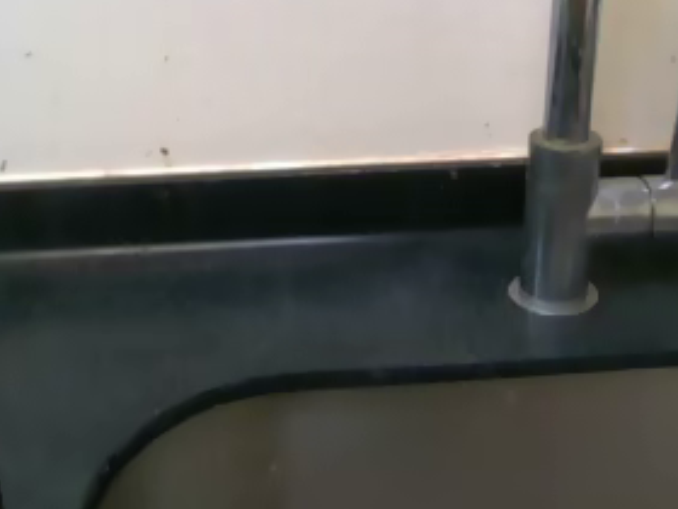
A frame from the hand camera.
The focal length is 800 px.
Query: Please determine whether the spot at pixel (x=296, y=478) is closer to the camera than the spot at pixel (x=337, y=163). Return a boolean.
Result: true
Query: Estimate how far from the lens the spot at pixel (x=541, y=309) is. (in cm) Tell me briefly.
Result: About 45.4 cm.
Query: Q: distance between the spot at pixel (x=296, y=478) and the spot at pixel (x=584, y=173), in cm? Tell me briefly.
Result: About 22.3 cm apart.
